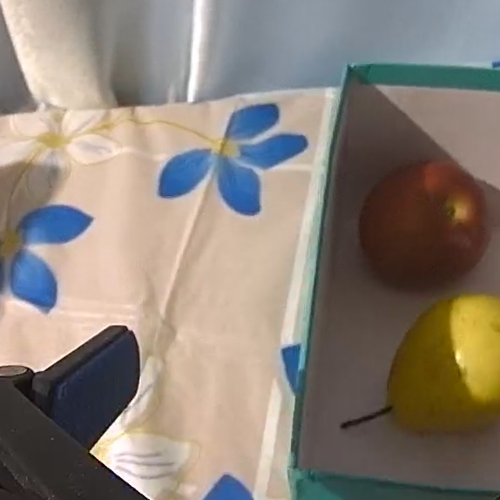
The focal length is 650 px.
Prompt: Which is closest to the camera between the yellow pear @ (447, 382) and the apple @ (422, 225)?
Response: the yellow pear

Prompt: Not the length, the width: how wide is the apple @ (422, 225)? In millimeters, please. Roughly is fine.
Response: approx. 65 millimetres

